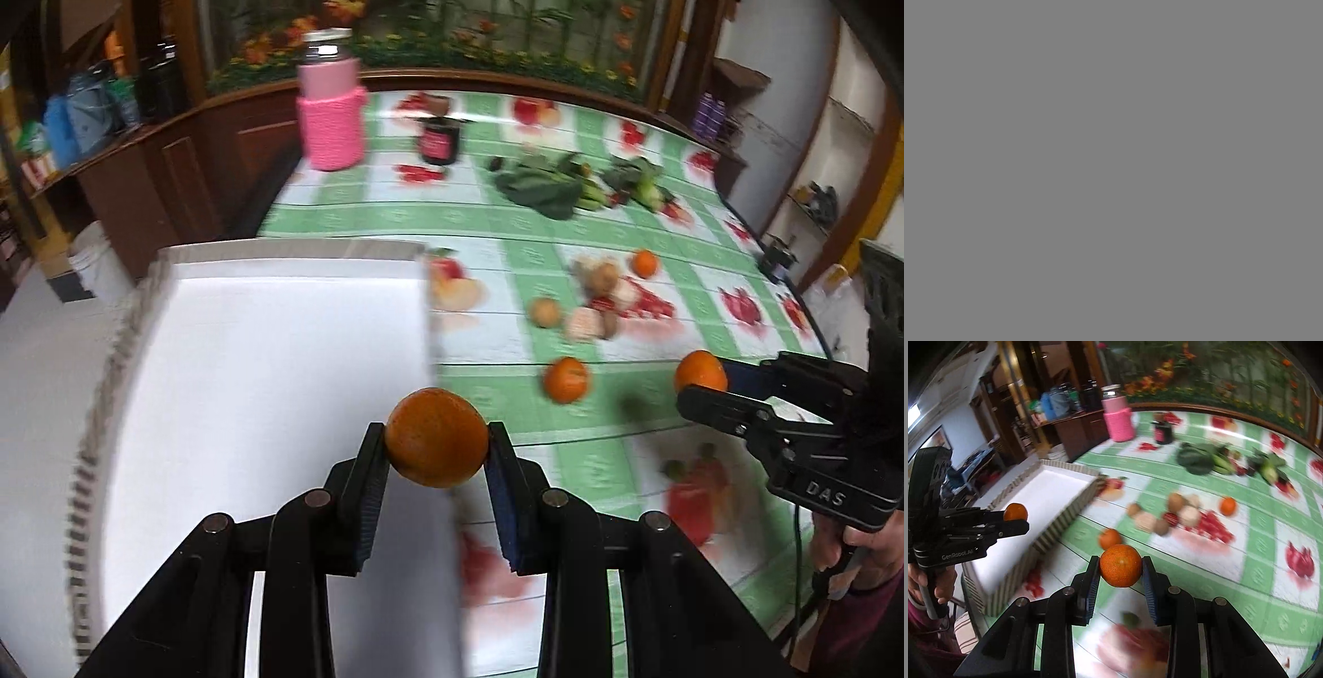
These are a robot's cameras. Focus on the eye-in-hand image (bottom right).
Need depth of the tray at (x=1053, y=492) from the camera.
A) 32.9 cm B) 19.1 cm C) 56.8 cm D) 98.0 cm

A

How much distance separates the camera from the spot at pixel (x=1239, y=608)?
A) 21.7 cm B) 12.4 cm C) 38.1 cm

B

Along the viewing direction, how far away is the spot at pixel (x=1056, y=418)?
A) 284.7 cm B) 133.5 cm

B

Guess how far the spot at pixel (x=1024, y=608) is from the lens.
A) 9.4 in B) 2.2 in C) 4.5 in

B

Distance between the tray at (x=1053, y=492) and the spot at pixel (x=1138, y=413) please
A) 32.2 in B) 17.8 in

B

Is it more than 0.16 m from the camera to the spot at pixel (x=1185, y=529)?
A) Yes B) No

A

